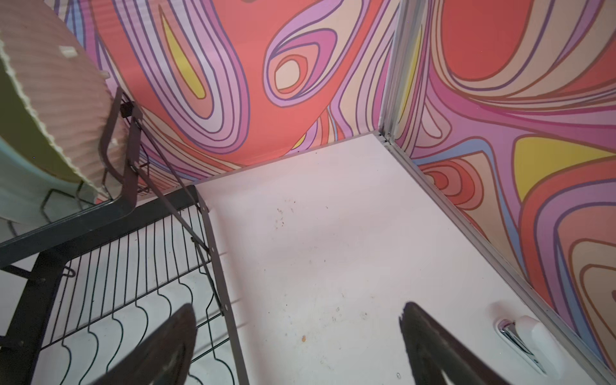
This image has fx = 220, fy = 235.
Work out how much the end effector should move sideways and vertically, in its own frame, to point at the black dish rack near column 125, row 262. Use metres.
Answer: 0.312 metres left and 0.202 metres down
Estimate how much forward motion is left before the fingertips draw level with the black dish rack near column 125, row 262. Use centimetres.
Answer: 24.5 centimetres
